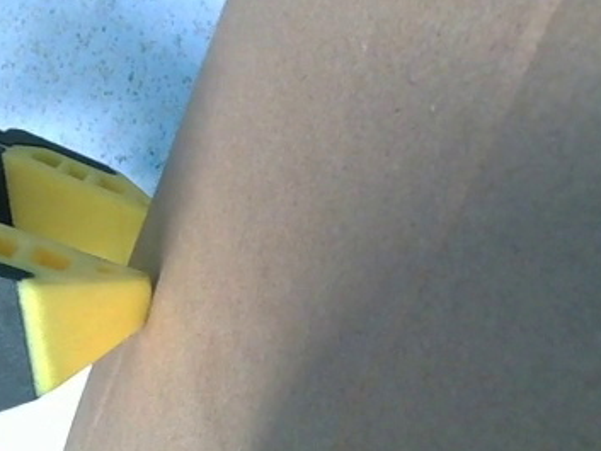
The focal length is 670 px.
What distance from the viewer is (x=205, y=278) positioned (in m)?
0.158

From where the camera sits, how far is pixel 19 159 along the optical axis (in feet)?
0.744

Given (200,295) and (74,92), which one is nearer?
(200,295)

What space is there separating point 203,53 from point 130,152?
0.208 ft

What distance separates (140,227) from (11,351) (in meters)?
0.068

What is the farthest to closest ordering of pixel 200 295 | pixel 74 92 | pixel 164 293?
pixel 74 92
pixel 164 293
pixel 200 295

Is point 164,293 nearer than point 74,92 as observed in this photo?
Yes

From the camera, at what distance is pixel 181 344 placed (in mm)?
162

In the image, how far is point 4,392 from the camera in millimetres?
176

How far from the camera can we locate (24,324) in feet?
0.556

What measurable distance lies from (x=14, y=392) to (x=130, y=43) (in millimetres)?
199

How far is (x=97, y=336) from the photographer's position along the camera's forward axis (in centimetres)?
18.2

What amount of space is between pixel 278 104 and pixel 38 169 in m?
0.117

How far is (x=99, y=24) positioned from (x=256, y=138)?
232mm

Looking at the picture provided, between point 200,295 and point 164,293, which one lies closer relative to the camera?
point 200,295

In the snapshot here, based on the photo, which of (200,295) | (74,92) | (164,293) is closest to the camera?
(200,295)

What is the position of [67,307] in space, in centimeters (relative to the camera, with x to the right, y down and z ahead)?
(-6.0, 2.1, 17.3)

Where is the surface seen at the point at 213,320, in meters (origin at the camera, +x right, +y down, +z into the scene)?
(-0.019, 0.021, 0.148)

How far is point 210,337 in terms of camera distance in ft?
0.483

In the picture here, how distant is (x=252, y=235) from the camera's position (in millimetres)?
140

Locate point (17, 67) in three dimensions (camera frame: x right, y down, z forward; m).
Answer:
(-0.166, -0.093, 0.413)

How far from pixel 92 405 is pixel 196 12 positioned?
167 mm

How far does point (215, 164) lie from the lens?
0.171 metres
